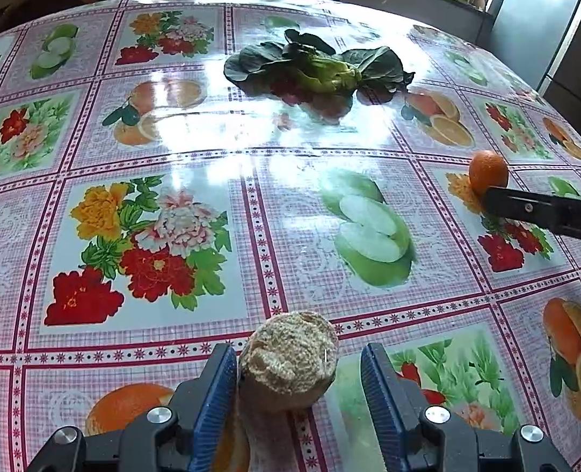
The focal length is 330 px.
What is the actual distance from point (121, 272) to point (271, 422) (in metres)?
0.10

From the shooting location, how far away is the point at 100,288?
13.5cm

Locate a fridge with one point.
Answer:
(549, 6)

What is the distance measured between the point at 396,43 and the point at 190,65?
25.6 cm

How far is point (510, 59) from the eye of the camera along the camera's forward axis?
1.14 meters

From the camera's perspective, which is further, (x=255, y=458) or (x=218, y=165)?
(x=218, y=165)

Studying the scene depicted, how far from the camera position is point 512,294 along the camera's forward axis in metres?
0.17

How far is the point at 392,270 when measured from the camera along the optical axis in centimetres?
16.5

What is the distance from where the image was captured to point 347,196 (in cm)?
19.6

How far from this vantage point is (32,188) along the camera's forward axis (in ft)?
0.55

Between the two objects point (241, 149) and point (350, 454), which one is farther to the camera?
point (241, 149)

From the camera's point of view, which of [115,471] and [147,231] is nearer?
[115,471]

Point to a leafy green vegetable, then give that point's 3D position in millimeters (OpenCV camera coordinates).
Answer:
(318,67), at (23, -143, 253)

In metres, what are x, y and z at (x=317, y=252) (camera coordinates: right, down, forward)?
(0.013, 0.008, 0.165)

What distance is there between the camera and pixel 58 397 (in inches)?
3.92

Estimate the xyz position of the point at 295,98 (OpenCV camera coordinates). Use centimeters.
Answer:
(0.3, -11.4, 25.7)

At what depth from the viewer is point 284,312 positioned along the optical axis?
0.14 metres

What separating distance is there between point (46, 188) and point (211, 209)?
116mm

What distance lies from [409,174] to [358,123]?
0.201ft
